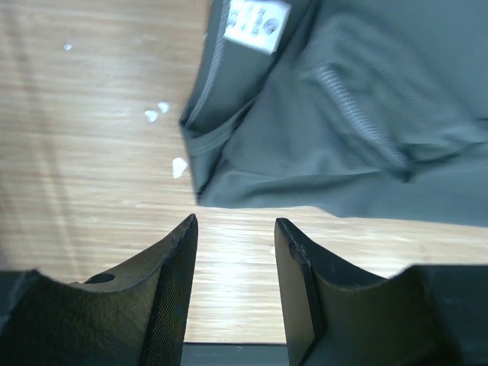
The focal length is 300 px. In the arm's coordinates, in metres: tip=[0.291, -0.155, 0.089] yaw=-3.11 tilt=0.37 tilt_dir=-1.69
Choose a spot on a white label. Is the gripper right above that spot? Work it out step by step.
White label: at (256, 23)
Going straight down, the gripper lands at: (233, 166)
Offset right in the picture ≈ 0.015 m
Offset up in the picture ≈ 0.087 m
Picture right, in the arm's axes = (cos(yaw), sin(yaw)) = (cos(-3.11), sin(-3.11)) = (-1.000, -0.032)
Picture up, in the arm's axes = (-sin(yaw), cos(yaw)) = (0.032, -1.000)
Move = offset right · picture right + offset up · picture up = 0.015 · (-1.000, -0.032) + 0.087 · (0.032, -1.000) = (-0.012, -0.087) m
Target = tip + move = (0.291, -0.155) + (-0.012, -0.087) = (0.279, -0.242) m
Length of the move = √((-0.012)² + (-0.087)²) = 0.088 m
Lined up (within 0.02 m)? 0.088 ≥ 0.02, so no
